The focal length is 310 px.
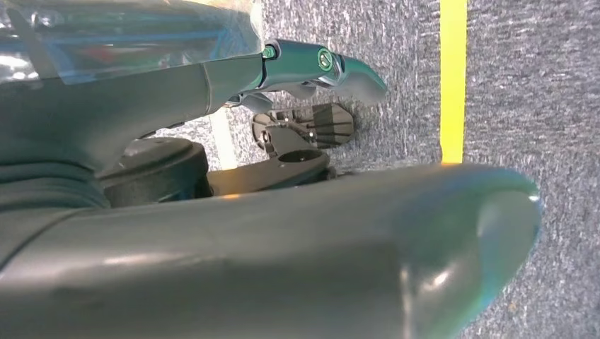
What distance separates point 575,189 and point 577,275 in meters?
0.182

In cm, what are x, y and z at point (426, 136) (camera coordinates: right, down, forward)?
(21.9, -6.3, 53.7)

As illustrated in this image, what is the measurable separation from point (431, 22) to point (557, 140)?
27.9 centimetres

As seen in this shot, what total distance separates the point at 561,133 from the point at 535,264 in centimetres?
25.6

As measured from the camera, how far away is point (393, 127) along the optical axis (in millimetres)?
545

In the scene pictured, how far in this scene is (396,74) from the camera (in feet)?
1.679

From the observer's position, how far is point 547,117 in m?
0.478

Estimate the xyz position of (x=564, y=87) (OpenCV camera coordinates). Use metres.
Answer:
(0.399, -0.130, 0.458)

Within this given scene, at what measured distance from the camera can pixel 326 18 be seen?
1.653 feet

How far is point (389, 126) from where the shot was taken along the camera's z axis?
547 millimetres

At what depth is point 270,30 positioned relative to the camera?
0.530 meters

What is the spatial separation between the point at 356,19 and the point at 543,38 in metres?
0.276

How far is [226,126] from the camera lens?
2.092ft

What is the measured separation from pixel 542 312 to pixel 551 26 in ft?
1.768

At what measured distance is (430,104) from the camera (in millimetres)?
515

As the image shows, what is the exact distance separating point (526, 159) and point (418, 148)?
0.570ft

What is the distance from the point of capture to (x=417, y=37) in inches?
19.02

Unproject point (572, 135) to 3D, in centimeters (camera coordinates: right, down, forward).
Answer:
(43.0, -5.9, 47.9)
